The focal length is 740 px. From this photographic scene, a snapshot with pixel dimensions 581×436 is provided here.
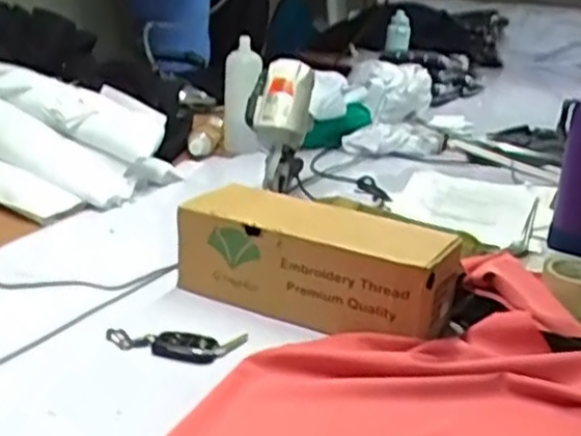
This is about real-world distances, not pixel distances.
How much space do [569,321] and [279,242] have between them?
1.151ft

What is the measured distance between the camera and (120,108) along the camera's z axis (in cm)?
133.1

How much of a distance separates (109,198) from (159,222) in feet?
0.339

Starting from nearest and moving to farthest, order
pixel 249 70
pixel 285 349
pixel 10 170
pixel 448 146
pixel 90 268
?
pixel 285 349 → pixel 90 268 → pixel 10 170 → pixel 249 70 → pixel 448 146

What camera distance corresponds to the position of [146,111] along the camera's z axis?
1390 mm

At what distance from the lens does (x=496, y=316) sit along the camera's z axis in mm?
877

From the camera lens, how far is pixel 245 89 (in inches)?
64.45

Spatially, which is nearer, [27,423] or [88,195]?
[27,423]

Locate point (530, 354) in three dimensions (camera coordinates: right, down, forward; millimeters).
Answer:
(260, 148, 811)

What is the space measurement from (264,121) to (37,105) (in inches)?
16.20

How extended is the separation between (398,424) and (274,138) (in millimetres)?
631

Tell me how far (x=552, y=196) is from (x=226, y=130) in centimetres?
74.1

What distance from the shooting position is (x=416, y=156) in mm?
1698

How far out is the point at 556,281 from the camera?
941mm

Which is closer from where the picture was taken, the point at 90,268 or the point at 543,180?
the point at 90,268

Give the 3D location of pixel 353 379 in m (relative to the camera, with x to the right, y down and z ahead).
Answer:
(0.065, 0.167, 0.769)

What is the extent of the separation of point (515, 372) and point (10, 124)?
0.965 m

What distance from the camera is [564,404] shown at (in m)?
0.765

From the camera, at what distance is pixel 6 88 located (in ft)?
4.378

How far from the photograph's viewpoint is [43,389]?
0.719 metres

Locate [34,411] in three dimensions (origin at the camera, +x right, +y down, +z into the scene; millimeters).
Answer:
(-243, 184, 697)

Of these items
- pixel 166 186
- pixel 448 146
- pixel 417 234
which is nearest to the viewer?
pixel 417 234

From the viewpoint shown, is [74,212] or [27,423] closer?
[27,423]
